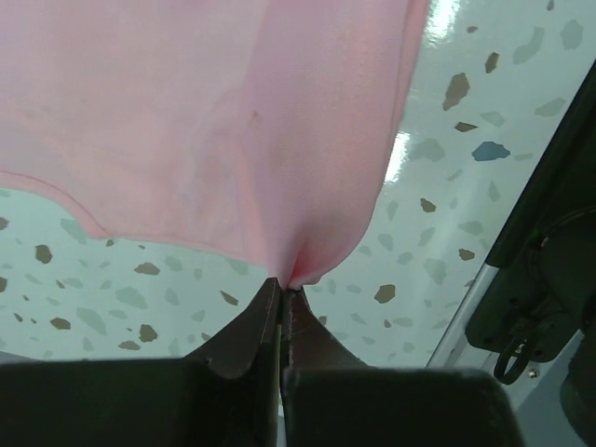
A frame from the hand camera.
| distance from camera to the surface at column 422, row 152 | 22.5 cm. |
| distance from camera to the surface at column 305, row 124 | 22.1 cm. |
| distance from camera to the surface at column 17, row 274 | 30.3 cm. |
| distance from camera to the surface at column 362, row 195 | 23.9 cm. |
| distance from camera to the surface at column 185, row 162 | 24.2 cm. |
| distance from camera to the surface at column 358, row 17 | 19.3 cm. |
